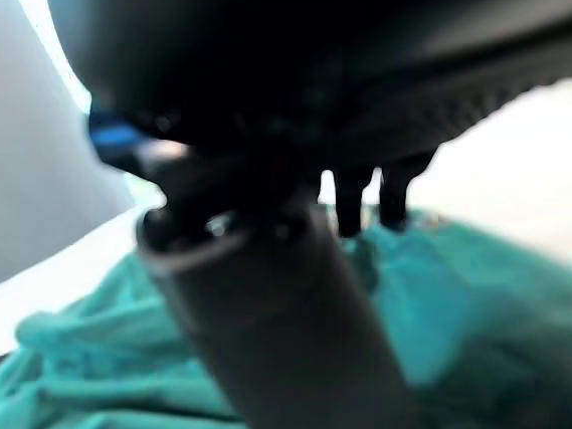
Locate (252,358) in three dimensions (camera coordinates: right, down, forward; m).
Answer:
(-0.007, 0.030, 0.062)

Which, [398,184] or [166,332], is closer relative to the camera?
[398,184]

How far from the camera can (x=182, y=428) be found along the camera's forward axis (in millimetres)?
111

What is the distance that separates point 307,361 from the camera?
2.46 inches

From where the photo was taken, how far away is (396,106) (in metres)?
0.058

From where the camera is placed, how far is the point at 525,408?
0.111 m

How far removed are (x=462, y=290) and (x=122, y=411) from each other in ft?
0.558

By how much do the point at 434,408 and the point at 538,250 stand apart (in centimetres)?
13.7

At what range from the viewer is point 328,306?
62mm

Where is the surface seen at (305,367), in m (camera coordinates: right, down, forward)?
(0.004, 0.032, 0.063)

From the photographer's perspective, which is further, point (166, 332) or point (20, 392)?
point (166, 332)

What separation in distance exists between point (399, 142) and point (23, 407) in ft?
0.435

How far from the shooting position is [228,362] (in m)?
0.063

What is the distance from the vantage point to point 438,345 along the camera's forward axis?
13.4 centimetres

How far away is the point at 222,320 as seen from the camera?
59 millimetres

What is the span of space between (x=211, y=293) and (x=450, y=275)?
0.486 feet

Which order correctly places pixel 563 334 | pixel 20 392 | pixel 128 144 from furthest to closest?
pixel 563 334
pixel 20 392
pixel 128 144

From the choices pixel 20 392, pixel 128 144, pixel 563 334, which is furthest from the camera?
pixel 563 334

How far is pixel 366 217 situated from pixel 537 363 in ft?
0.348

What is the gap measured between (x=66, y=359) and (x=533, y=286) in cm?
22.2

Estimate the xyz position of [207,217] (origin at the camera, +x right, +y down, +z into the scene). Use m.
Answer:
(-0.016, 0.001, 0.062)

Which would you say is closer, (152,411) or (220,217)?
(220,217)

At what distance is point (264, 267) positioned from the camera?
2.27 inches
